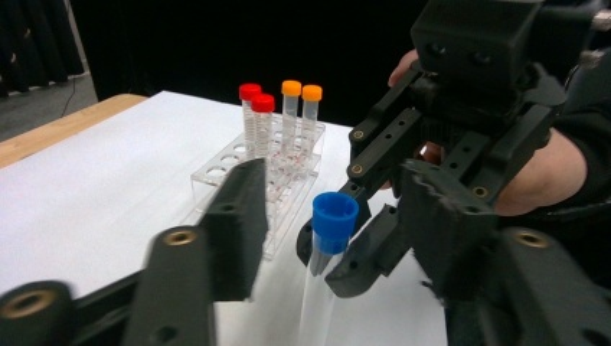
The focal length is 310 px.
Who is nearer to the camera, the surface at (242,62) or the surface at (62,172)?
=> The surface at (62,172).
Who is nearer to the camera, the surface at (205,101) or the surface at (71,153)?
=> The surface at (71,153).
Who is nearer to the camera, the surface at (365,264) or the surface at (348,322)?
=> The surface at (365,264).
what's the real distance the surface at (242,62) to the surface at (62,172)
(Unit: cm)
=> 80.9 cm.
